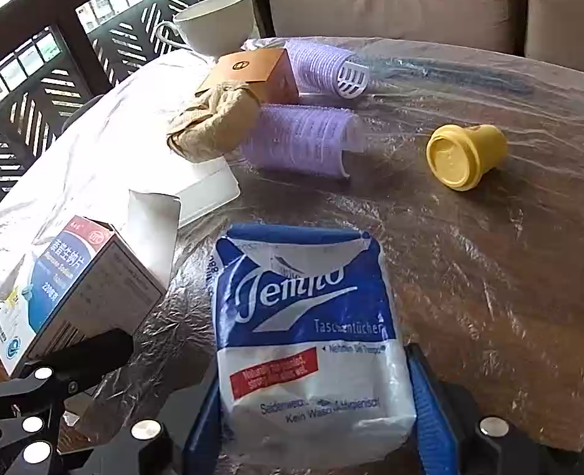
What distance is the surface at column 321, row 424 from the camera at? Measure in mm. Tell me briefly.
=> Around 90 millimetres.
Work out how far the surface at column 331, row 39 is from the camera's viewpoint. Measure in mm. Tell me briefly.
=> Roughly 370 millimetres from the viewpoint.
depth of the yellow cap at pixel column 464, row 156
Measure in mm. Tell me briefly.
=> Maybe 179 millimetres.
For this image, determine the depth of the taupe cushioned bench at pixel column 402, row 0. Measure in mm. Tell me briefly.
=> Roughly 1085 millimetres.
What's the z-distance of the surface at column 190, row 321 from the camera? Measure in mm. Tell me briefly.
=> Its depth is about 181 millimetres.
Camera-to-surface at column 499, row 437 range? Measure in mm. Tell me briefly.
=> Its depth is about 65 millimetres.
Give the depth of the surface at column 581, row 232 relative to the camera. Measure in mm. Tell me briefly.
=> The depth is 160 millimetres.
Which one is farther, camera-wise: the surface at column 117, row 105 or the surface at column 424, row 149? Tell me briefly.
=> The surface at column 117, row 105 lies farther out.
